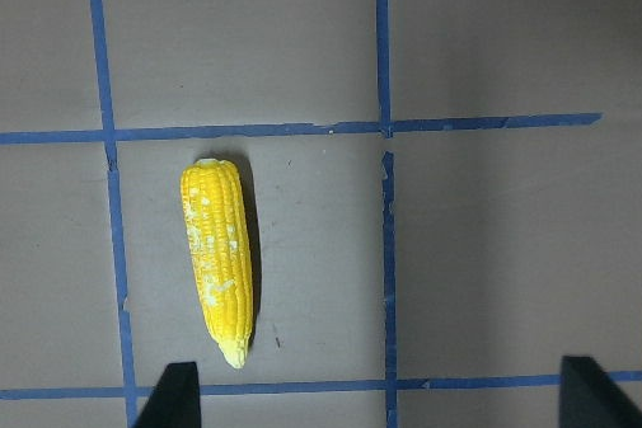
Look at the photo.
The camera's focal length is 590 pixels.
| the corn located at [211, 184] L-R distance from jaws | 4.3 inches to the left |
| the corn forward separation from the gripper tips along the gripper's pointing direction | 12.4 inches |
